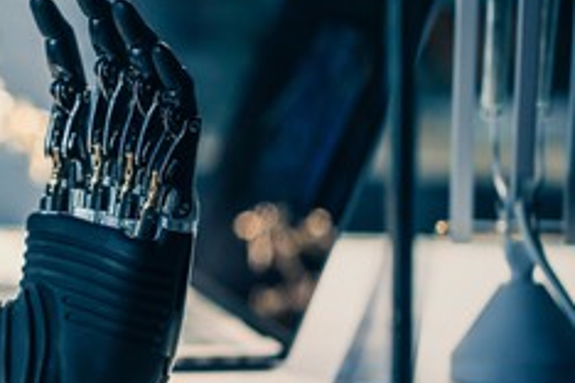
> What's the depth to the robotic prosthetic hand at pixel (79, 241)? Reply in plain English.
1.15 m, roughly.
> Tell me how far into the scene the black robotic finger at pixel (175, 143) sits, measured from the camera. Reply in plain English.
About 1.13 m.
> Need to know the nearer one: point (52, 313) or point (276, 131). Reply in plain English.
Should be point (52, 313).
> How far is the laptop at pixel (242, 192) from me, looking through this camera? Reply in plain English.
About 1.59 m from the camera.
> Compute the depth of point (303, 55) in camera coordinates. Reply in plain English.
1.58 m or so.
